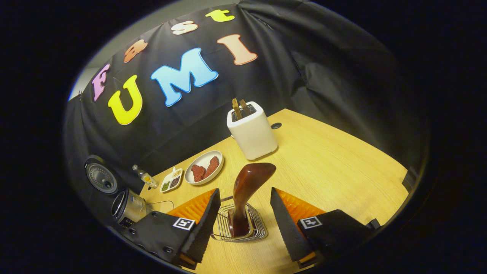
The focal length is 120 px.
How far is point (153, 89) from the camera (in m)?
0.500
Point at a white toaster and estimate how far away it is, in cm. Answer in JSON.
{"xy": [252, 131], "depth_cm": 33.3}
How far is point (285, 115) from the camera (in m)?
0.575
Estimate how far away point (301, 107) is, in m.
0.697
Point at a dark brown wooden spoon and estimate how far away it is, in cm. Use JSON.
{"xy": [246, 190], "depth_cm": 10.6}
